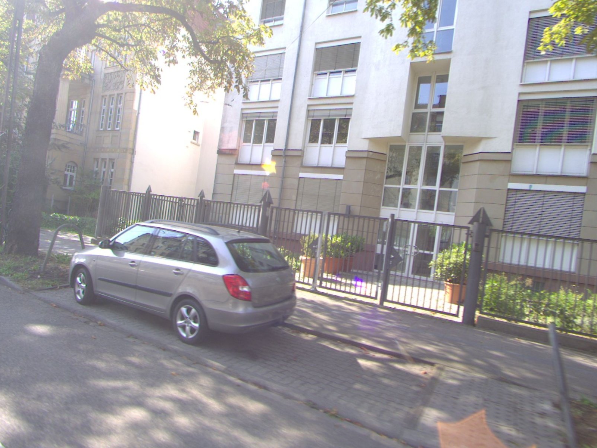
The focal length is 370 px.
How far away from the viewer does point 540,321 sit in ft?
24.1

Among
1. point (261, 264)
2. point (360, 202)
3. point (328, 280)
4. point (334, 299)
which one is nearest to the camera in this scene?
point (261, 264)

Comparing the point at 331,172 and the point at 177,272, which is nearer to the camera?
the point at 177,272

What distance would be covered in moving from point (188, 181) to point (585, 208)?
918 inches

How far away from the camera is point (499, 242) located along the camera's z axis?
12.5 meters

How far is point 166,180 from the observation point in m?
25.4

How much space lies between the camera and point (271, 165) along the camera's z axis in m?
17.3

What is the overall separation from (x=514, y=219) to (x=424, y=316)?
678cm

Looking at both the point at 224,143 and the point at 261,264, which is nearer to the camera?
the point at 261,264

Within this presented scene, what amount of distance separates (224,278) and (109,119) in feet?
78.4

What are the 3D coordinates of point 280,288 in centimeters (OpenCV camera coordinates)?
(-26, 87, 515)

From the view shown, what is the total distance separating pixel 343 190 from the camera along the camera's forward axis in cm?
1544

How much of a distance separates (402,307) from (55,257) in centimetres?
839

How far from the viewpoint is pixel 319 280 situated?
11068mm

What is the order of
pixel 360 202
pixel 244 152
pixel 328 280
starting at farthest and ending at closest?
pixel 244 152
pixel 360 202
pixel 328 280

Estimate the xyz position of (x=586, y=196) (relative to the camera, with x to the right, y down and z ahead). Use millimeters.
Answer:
(8994, -806, 11495)

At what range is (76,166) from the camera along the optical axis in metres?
24.6

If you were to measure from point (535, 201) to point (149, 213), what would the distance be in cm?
1296

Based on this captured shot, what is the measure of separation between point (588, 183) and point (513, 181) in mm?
2041

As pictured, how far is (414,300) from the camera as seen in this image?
31.1 feet

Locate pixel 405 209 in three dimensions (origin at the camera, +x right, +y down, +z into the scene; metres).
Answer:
(4.26, -0.56, 14.77)

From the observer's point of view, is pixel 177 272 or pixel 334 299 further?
pixel 334 299

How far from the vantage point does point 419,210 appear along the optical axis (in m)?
14.5
